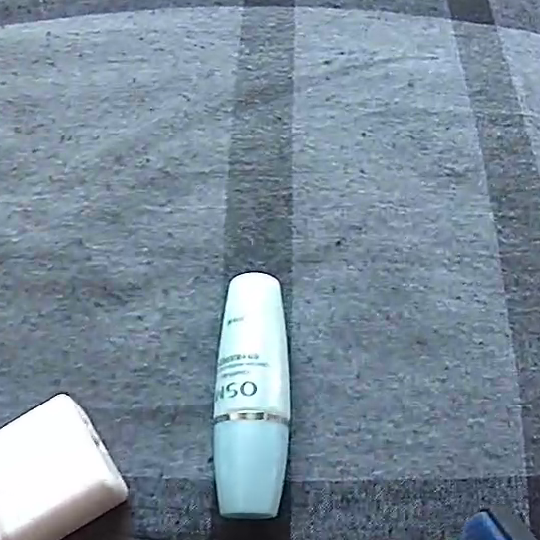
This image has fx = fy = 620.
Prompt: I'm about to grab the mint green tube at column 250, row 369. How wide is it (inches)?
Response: about 1.0 inches

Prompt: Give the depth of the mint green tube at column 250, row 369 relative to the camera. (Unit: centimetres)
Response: about 21.0 centimetres

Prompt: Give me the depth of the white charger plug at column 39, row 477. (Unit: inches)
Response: about 7.8 inches

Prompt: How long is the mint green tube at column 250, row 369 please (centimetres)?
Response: about 8.9 centimetres

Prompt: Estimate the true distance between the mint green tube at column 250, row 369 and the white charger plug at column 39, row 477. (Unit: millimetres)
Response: about 81 millimetres

